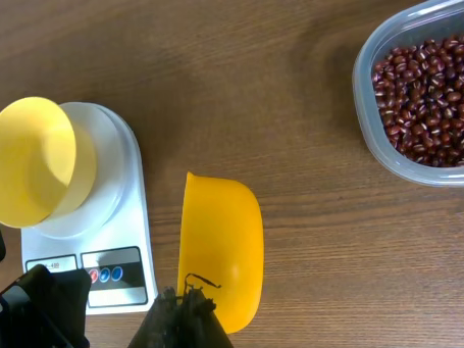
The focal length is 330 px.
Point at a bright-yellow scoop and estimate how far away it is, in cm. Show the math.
Pixel: (220, 245)
Endpoints: (180, 250), (264, 257)
Size in the image = √((264 - 180)² + (257 - 250)²) = 84 px
Physical size ≈ 2.9 cm
Depth = focal length × physical size / size in the image = 330 × 2.9 / 84 = 11.4 cm
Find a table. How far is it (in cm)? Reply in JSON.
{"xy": [270, 102], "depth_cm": 31.1}
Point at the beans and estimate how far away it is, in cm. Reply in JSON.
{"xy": [443, 92], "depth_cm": 22.3}
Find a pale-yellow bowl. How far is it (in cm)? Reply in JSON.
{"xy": [23, 158], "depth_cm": 34.5}
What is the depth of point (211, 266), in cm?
11.1
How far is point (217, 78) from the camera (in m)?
0.33
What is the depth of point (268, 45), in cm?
32.0
